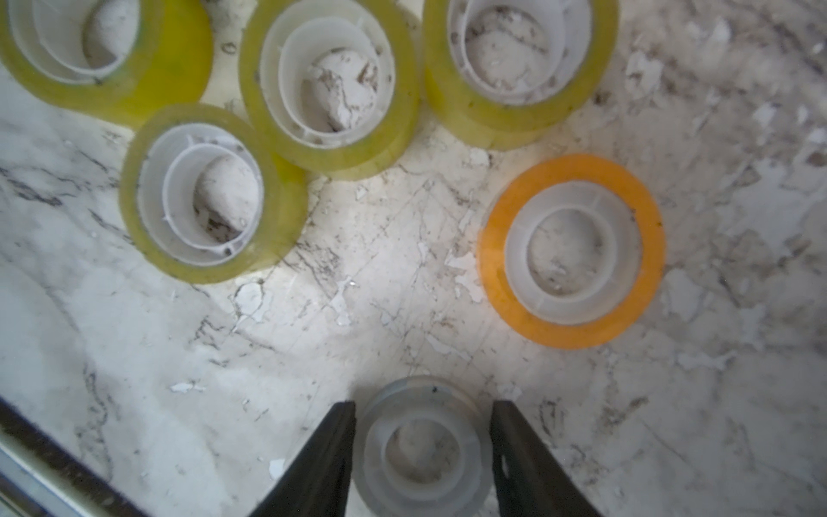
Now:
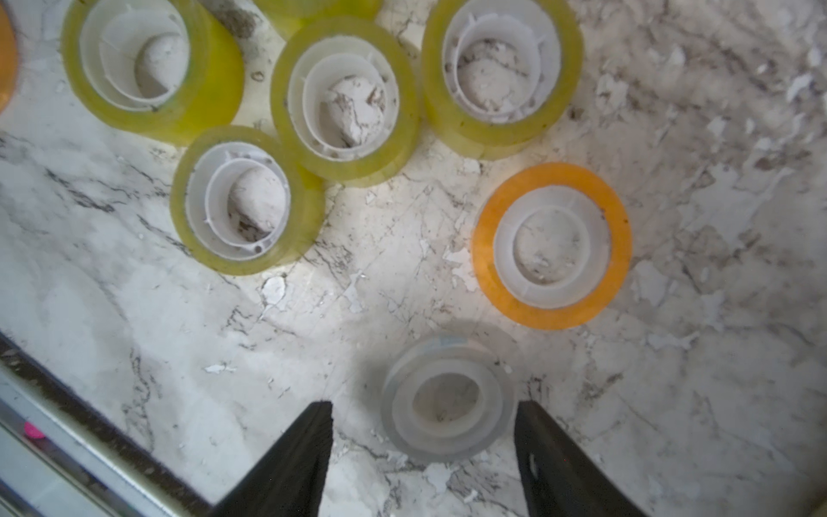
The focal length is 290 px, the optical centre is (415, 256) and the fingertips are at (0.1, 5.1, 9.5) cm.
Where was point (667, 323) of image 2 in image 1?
[700, 340]
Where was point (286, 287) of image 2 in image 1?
[263, 295]
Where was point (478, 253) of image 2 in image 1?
[486, 258]
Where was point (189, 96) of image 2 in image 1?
[140, 66]
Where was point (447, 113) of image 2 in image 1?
[453, 92]
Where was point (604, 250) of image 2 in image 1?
[634, 257]
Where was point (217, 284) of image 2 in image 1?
[183, 290]
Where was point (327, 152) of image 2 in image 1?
[309, 138]
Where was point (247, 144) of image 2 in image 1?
[212, 127]
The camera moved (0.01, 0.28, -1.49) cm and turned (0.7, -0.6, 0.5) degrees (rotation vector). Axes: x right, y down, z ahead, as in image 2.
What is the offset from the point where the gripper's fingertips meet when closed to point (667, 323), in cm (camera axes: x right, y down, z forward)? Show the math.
Match in image 1: (700, 340)
Lens distortion: small
With the camera's turn undone = (700, 340) rotated by (-0.7, 0.6, -0.5) degrees = (708, 342)
Parallax in x = 708 − 667 = 41 px
Pixels from centre = 708 − 415 = 293 px
Depth = (focal length × move right − pixels from centre × move ahead) ÷ parallax = (290 × 0.01 − 293 × (-1.49)) ÷ 41 = (2.9 − (-436.57)) ÷ 41 = 439.47 ÷ 41 = 10.7 cm
Right of the camera ≈ 9.3 cm
Down from the camera ≈ 2.3 cm
From the fingertips = (right, down, depth) − fingertips = (9.3, 2.3, 10.7) − (0.1, 5.1, 9.5) = (9.2, -2.8, 1.2) cm
Would the fingertips close on that exact spot? no
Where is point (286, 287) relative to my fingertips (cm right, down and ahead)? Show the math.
Match in image 1: (263, 295)
Lens distortion: small
With the camera's turn undone = (263, 295) rotated by (-0.7, 0.6, -0.5) degrees = (267, 300)
Parallax in x = 267 − 286 = -19 px
Pixels from centre = 267 − 415 = -148 px
Depth = (focal length × move right − pixels from centre × move ahead) ÷ parallax = (290 × 0.01 − (-148) × (-1.49)) ÷ (-19) = (2.9 − 220.52) ÷ (-19) = -217.62 ÷ (-19) = 11.5 cm
Right of the camera = (x − centre x) × depth ÷ focal length = (286 − 415) × 11.5 ÷ 290 = -5.1 cm
Down from the camera = (y − centre y) × depth ÷ focal length = (287 − 256) × 11.5 ÷ 290 = 1.2 cm
From the fingertips = (right, down, depth) − fingertips = (-5.1, 1.2, 11.5) − (0.1, 5.1, 9.5) = (-5.2, -3.9, 2.0) cm
Would the fingertips close on that exact spot? no
